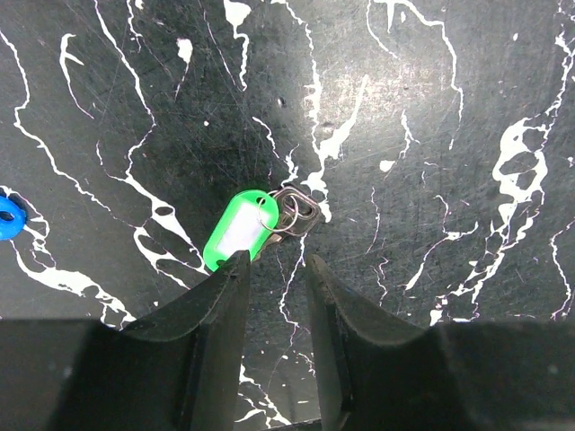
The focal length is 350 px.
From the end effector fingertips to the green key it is 2.1 cm.
